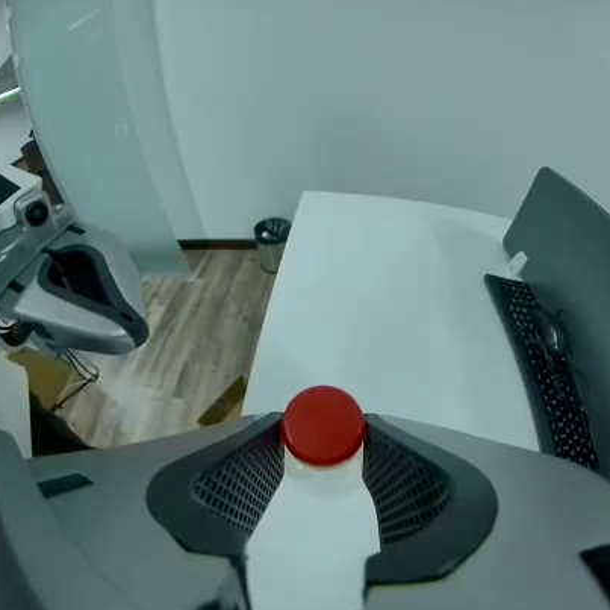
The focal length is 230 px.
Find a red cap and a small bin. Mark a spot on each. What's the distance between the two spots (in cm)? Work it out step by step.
Red cap: pixel (324, 427), depth ≈ 9.0 cm
Small bin: pixel (270, 233), depth ≈ 139.8 cm
Gap in the image plane ≈ 61.9 cm
Depth gap = 139.8 - 9.0 = 130.8 cm
Total distance = sqrt(gap in the image plane^2 + depth gap^2) = sqrt(61.9^2 + 130.8^2) = 144.7 cm
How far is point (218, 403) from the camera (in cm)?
85.7
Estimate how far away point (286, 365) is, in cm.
33.4
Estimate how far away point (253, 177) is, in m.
1.26
